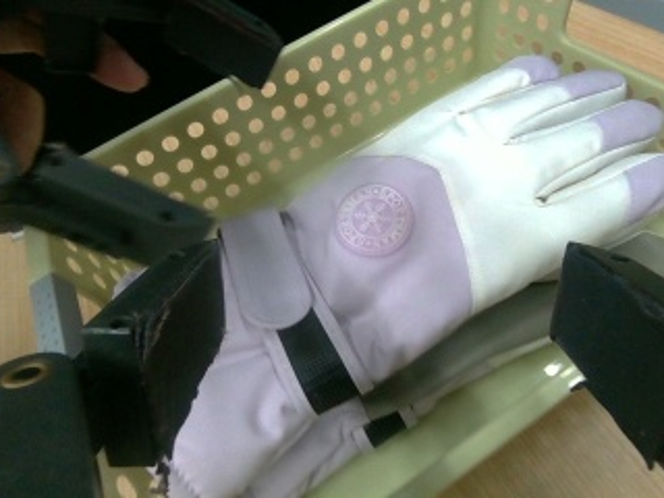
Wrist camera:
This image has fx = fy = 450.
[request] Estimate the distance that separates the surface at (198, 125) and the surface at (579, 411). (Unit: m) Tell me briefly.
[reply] Best guess: 0.221 m.
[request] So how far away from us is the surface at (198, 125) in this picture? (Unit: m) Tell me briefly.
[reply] About 0.233 m from the camera.
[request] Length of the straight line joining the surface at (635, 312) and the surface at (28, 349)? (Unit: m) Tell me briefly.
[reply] Roughly 0.294 m in a straight line.
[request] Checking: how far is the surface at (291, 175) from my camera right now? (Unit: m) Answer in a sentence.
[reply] It's roughly 0.285 m from the lens.
